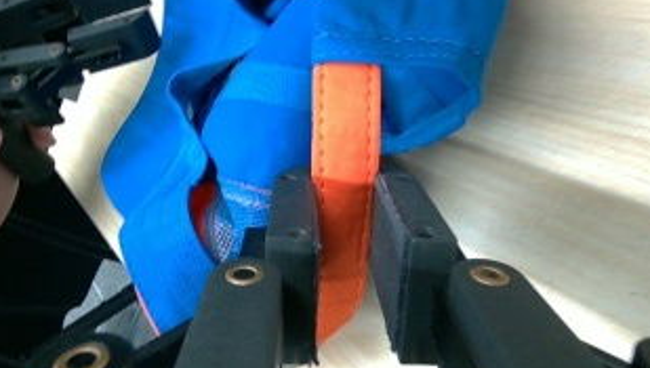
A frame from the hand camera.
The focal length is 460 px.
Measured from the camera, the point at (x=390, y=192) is 3.7 inches away.
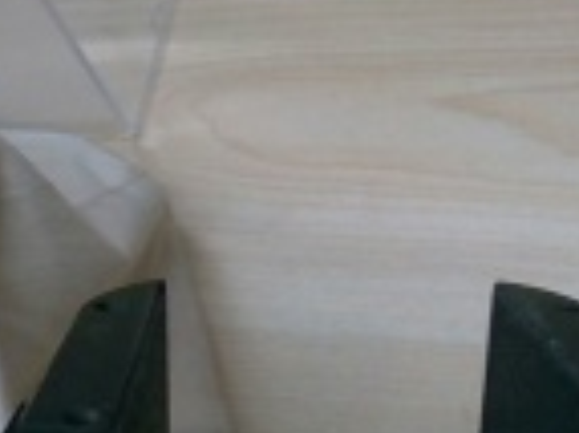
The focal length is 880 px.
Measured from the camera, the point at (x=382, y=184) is 9.4 inches away.
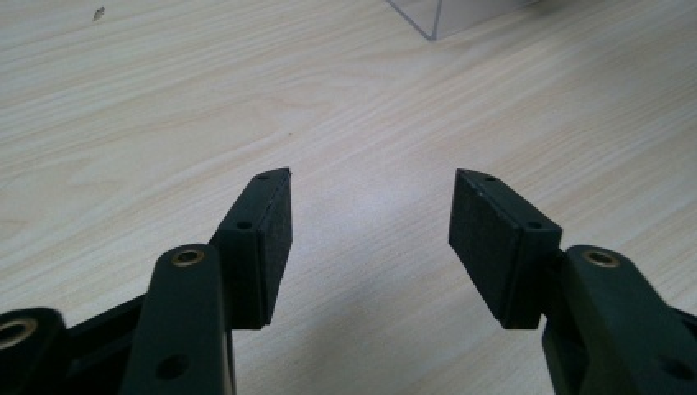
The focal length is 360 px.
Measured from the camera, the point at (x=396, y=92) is 7.5 inches away.
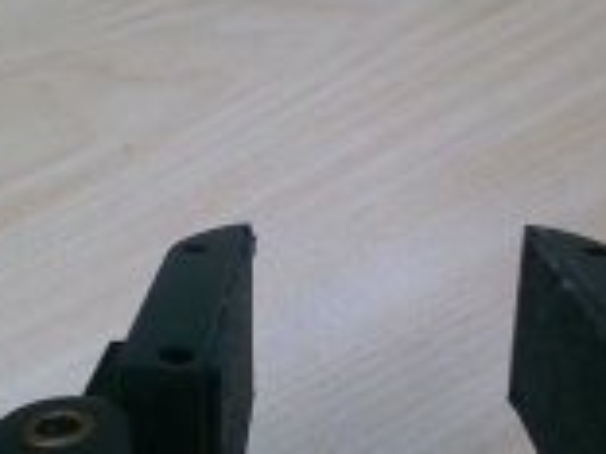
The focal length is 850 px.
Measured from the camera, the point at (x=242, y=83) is 7.5 inches away.
